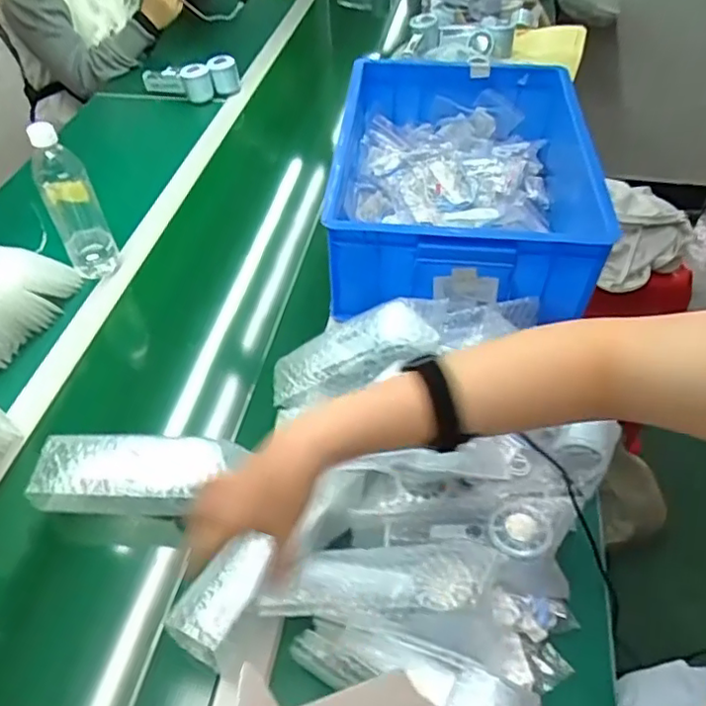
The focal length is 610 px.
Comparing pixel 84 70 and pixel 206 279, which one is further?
pixel 206 279

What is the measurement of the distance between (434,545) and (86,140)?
143.4 cm

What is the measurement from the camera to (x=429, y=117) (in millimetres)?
1019

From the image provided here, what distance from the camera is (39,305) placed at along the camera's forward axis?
31.40 inches

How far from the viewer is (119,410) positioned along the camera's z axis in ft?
3.40

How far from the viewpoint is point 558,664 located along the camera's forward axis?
20.81 inches

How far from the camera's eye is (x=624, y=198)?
112.1cm

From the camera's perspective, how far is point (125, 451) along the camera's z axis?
631mm

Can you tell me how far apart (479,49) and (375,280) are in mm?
639

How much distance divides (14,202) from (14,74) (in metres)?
1.04

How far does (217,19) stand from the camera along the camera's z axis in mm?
1453

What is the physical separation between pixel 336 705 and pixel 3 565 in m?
0.58

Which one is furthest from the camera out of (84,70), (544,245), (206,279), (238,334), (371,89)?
(238,334)

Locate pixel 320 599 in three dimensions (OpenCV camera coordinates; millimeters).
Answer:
(-27, 204, 502)

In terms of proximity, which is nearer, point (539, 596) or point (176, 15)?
point (539, 596)

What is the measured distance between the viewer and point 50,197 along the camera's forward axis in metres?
0.81

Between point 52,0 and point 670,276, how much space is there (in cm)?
135.5

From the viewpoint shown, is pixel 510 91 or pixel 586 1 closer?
pixel 510 91

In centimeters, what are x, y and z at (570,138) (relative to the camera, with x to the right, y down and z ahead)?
(33.5, -33.1, 93.7)

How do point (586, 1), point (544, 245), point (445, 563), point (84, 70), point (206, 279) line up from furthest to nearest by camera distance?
point (206, 279) > point (586, 1) > point (84, 70) > point (544, 245) > point (445, 563)

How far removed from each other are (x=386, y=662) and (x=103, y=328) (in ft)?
2.37

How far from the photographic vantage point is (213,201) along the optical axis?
1770 millimetres

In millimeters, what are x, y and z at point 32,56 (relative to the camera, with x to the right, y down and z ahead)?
(-743, -686, 1405)
